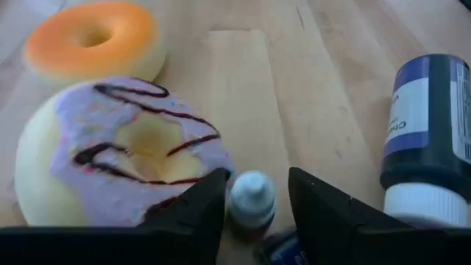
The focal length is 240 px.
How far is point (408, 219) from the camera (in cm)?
9.1
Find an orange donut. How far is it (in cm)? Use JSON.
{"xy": [100, 40], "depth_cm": 15.4}
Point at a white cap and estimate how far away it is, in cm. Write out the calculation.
Pixel: (252, 191)
Edges: (229, 199), (274, 199)
Size in pixels = 274 - 229 = 45 px
Real size ≈ 1.8 cm
Depth = focal length * real size / size in pixels = 240 * 1.8 / 45 = 9.6 cm
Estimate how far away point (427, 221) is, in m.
0.088
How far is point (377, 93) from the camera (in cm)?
15.7
